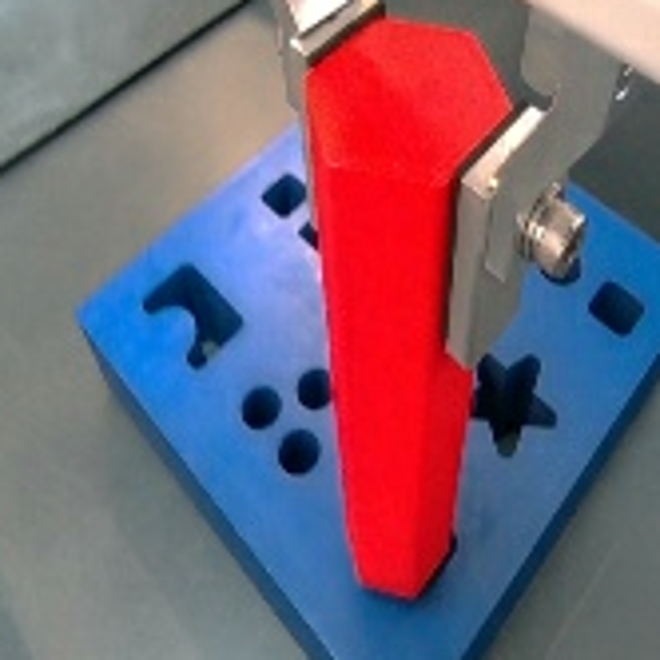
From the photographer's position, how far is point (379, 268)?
0.129 meters

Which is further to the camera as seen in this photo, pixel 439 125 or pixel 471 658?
pixel 471 658

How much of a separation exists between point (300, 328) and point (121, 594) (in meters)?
0.131

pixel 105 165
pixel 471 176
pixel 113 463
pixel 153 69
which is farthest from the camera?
pixel 153 69

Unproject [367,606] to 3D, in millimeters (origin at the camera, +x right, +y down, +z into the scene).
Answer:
(15, 82, 239)

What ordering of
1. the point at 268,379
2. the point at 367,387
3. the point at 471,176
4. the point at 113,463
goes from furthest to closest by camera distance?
1. the point at 113,463
2. the point at 268,379
3. the point at 367,387
4. the point at 471,176

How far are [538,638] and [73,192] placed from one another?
37.4 cm

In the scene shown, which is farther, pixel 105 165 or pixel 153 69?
pixel 153 69

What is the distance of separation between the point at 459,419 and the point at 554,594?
0.510 feet

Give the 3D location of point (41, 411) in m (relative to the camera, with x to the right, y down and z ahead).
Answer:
(-0.164, 0.035, 0.362)

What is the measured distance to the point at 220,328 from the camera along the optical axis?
0.352m

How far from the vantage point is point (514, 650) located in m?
0.272

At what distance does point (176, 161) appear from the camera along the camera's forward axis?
0.462 meters

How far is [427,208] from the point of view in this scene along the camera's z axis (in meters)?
0.117

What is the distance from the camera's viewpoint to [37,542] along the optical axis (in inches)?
12.64

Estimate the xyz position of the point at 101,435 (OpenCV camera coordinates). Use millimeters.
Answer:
(-126, 44, 350)

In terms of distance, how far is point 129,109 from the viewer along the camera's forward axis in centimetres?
49.7

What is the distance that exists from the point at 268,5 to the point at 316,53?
1.486ft

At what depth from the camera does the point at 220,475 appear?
10.77 inches

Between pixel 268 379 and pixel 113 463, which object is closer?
pixel 268 379

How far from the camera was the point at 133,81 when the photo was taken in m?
0.514

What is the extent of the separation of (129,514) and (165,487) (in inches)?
0.80

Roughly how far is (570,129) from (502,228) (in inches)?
0.69
